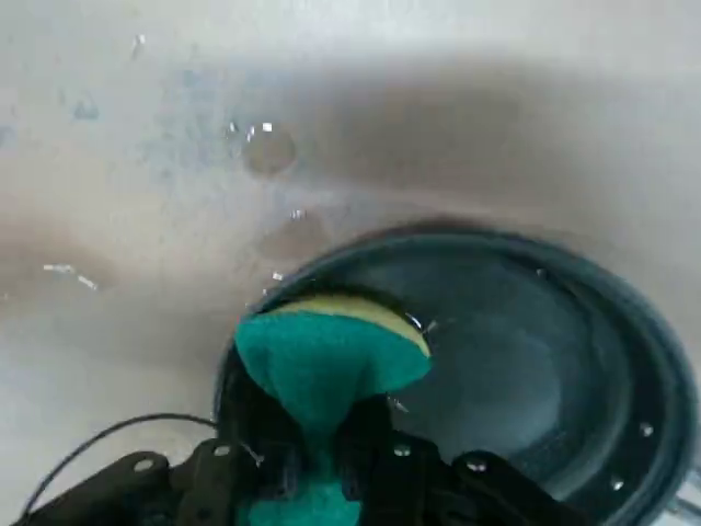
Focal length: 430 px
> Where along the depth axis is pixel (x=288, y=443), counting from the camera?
approx. 111 mm
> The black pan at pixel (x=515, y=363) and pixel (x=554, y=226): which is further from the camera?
the black pan at pixel (x=515, y=363)
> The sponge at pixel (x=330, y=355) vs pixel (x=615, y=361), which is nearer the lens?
the sponge at pixel (x=330, y=355)
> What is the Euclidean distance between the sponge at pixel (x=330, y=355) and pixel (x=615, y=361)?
approx. 104 mm
